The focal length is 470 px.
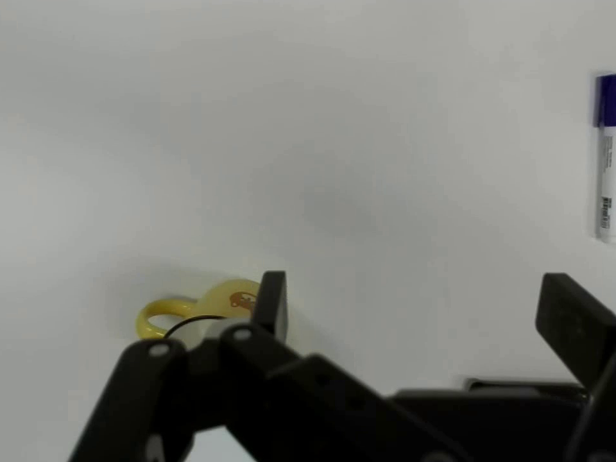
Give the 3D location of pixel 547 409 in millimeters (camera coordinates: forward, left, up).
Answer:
(91, -47, -35)

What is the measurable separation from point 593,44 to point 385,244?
0.218 m

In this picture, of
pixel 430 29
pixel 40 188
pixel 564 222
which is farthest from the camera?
pixel 40 188

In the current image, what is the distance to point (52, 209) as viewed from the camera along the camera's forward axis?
43.0 centimetres

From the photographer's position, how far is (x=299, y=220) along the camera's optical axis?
0.409 m

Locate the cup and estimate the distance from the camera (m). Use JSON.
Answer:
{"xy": [218, 299], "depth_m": 0.389}

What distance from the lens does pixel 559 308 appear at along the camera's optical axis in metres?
0.143

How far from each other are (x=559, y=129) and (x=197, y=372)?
35.4 centimetres

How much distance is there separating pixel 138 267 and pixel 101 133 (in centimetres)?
12.2

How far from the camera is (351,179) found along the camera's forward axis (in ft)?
1.288

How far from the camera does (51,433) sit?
0.512 m

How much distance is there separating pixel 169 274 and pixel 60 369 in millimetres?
164

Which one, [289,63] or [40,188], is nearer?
[289,63]

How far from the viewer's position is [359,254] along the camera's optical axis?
1.353 feet

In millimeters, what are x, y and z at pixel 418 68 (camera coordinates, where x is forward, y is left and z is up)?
(360, -85, 125)

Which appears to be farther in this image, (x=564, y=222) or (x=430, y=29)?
(x=564, y=222)

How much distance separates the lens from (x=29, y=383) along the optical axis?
0.494 m

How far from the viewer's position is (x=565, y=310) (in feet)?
0.458

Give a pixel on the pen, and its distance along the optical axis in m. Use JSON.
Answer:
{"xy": [611, 161], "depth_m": 0.353}
